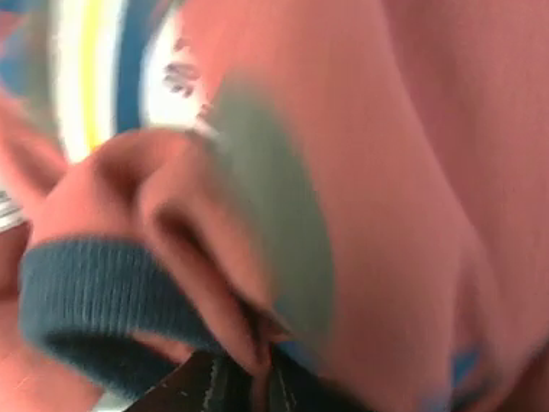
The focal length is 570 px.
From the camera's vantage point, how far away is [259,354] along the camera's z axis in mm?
103

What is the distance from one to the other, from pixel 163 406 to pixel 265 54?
60 mm

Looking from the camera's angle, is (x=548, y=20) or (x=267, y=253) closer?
(x=267, y=253)

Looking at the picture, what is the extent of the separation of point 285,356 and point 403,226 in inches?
1.32

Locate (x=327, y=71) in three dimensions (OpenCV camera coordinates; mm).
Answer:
(9, -23, 99)

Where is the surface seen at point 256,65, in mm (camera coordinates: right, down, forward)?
(-3, -24, 99)

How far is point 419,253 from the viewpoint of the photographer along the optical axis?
0.321 ft

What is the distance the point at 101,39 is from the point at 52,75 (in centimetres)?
1.4

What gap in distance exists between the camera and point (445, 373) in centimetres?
10.1

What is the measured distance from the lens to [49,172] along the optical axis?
12.4cm

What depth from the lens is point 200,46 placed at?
104 millimetres

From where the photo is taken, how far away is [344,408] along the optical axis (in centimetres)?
8.3

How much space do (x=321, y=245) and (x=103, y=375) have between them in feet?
0.17

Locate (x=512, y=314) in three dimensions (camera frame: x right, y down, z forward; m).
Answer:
(0.047, 0.022, 0.113)

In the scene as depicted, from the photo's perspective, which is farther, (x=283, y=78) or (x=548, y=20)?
(x=548, y=20)

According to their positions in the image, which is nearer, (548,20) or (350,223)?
(350,223)

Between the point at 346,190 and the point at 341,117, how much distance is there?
1.2 centimetres

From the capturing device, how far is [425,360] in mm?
98

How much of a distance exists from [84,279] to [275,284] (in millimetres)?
35

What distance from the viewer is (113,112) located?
11.2 centimetres

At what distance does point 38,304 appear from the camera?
0.10 m
